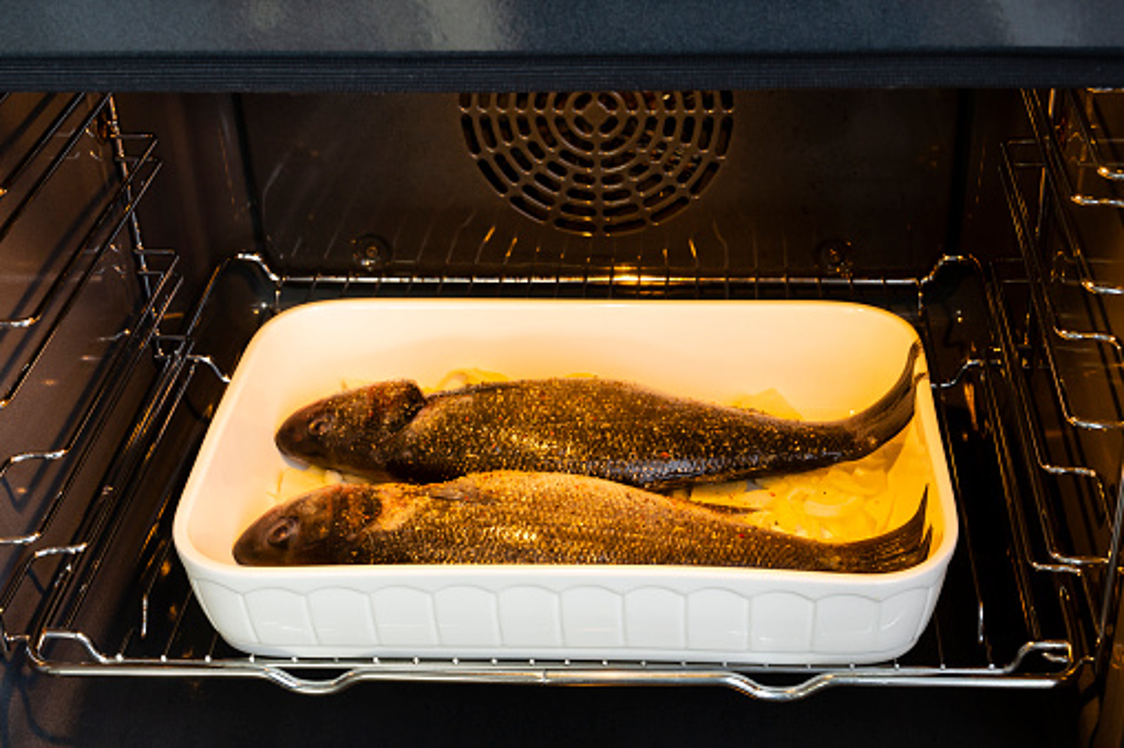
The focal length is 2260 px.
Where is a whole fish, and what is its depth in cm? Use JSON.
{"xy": [546, 530], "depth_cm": 113.3}
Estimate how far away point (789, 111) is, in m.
1.253
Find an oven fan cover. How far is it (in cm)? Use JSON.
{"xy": [599, 153], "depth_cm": 127.1}
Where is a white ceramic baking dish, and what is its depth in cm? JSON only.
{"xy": [559, 599], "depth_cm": 108.2}
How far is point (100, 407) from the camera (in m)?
1.216
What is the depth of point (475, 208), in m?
1.302
